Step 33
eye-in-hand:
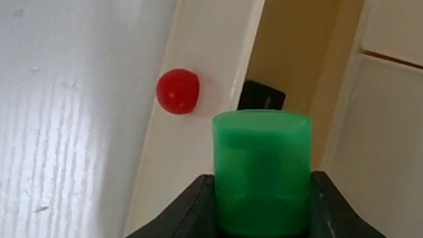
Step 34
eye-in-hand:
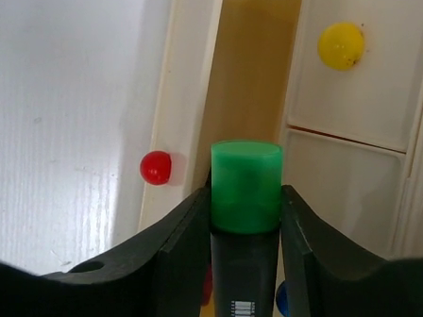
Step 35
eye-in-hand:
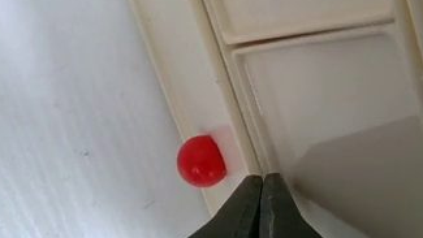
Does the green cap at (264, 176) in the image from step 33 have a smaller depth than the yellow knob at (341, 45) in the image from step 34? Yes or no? Yes.
